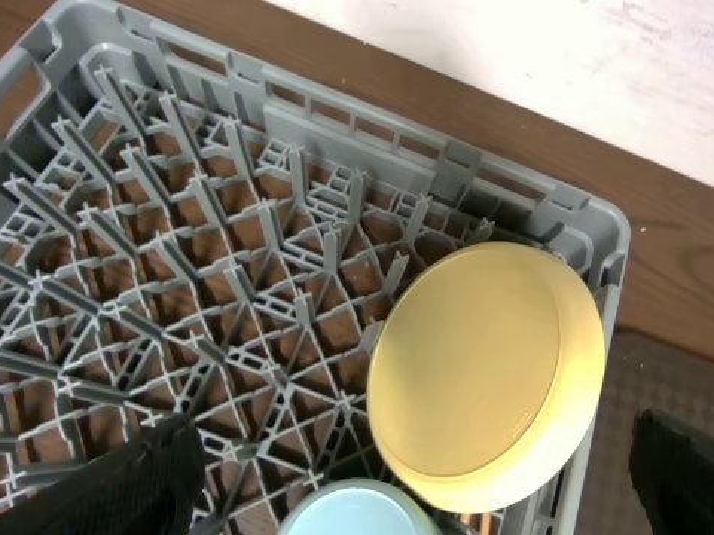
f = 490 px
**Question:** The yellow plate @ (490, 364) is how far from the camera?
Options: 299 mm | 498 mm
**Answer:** 299 mm

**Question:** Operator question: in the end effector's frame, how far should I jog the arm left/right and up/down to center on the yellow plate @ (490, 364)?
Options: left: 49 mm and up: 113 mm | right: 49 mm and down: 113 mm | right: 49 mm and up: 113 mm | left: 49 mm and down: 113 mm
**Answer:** right: 49 mm and down: 113 mm

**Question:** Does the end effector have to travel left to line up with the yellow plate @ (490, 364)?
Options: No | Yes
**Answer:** No

